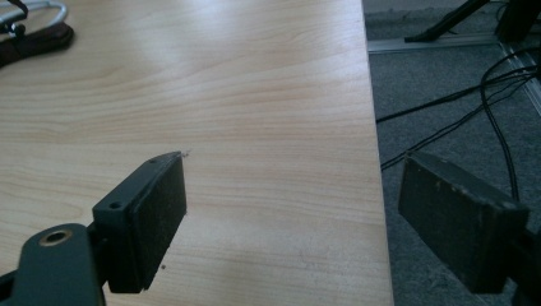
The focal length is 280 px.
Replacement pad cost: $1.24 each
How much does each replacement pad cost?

$1.24

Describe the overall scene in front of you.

Your open gripper is over the edge of a light wood-grain table, with one dark finger above the tabletop and the other beyond its edge. To the right, black cables run above or along a grey floor. A dark object and a pale cord sit in the top left corner, and most of the tabletop is bare.

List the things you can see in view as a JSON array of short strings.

["light wood-grain tabletop", "two dark gripper fingers", "grey floor", "black cables", "dark object with a pale cord at the top left"]

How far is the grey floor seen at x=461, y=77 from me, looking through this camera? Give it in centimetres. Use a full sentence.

The distance between the camera and the grey floor seen at x=461, y=77 comes out to 105.4 cm.

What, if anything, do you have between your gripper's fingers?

Nothing is gripped; the fingers are open.

